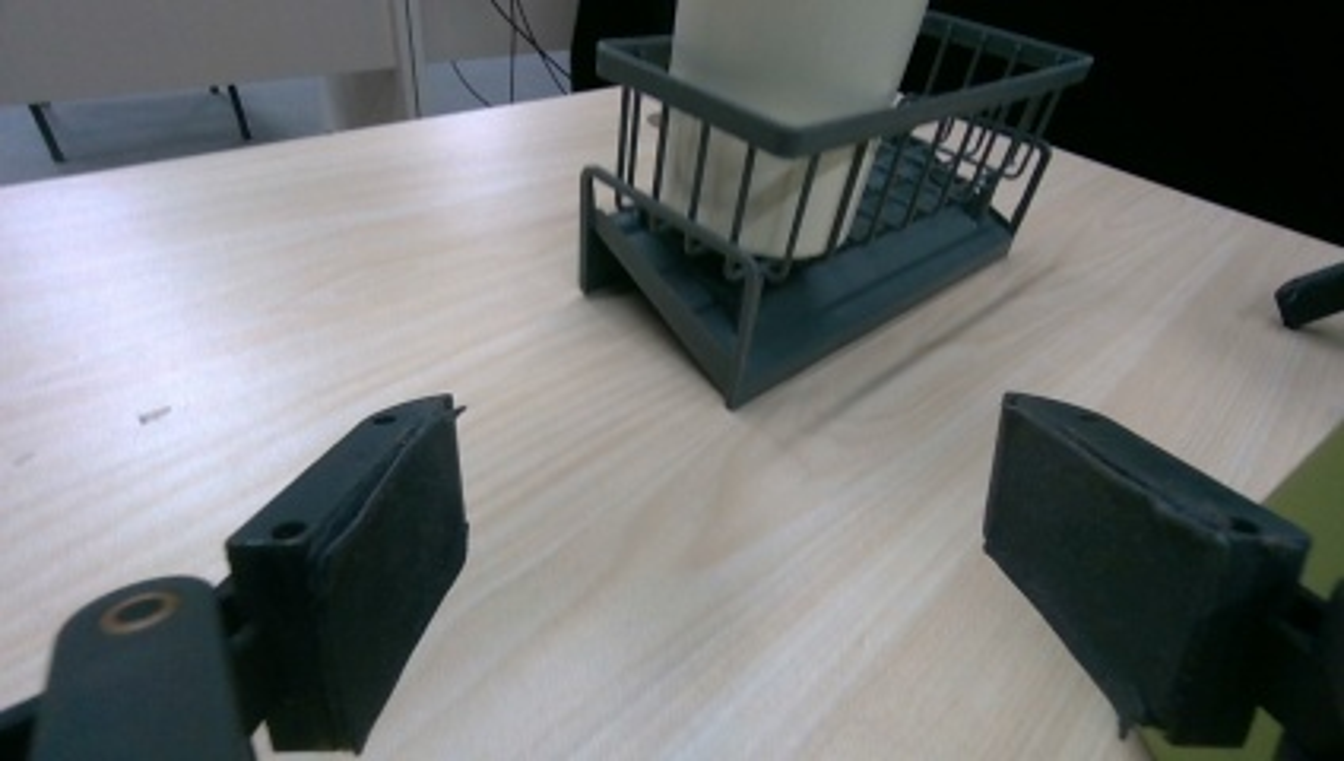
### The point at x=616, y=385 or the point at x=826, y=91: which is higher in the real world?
The point at x=826, y=91

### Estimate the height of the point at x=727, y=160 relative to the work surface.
8.2 centimetres

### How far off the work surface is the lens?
16.6 centimetres

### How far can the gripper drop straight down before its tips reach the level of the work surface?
9.1 centimetres

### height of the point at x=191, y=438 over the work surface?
0.0 centimetres

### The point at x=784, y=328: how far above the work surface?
1.8 centimetres

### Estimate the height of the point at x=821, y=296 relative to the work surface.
2.0 centimetres

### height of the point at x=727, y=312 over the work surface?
2.3 centimetres

